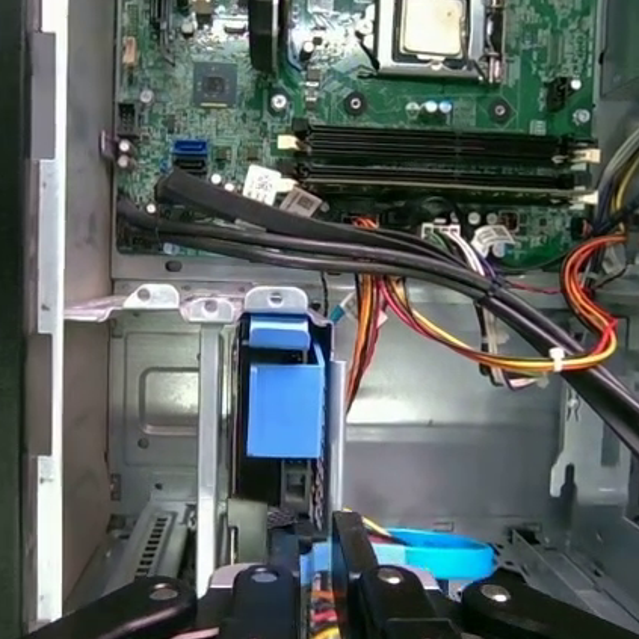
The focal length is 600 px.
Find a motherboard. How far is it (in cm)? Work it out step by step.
Pixel: (398, 77)
Endpoints: (118, 90), (592, 99)
Size in pixels = √((592 − 118)² + (99 − 90)²) = 474 px
Real size ≈ 24.3 cm
Distance = focal length × real size ÷ size in pixels = 600 × 24.3 ÷ 474 = 30.8 cm
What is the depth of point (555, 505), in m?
0.33
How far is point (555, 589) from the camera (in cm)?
27.2
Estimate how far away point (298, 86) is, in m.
0.30
